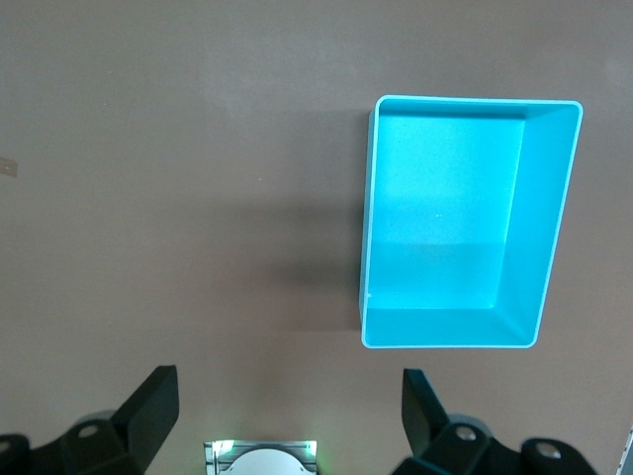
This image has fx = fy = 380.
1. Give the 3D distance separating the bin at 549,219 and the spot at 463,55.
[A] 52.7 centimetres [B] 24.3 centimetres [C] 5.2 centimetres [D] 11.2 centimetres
[B]
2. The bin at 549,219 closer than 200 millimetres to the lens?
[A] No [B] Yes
[A]
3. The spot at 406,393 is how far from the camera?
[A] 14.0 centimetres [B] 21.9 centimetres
[A]
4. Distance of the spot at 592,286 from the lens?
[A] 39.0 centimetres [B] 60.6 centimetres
[B]
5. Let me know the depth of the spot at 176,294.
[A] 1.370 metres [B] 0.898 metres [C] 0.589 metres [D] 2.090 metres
[C]
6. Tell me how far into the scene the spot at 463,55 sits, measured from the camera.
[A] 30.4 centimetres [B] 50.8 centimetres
[B]
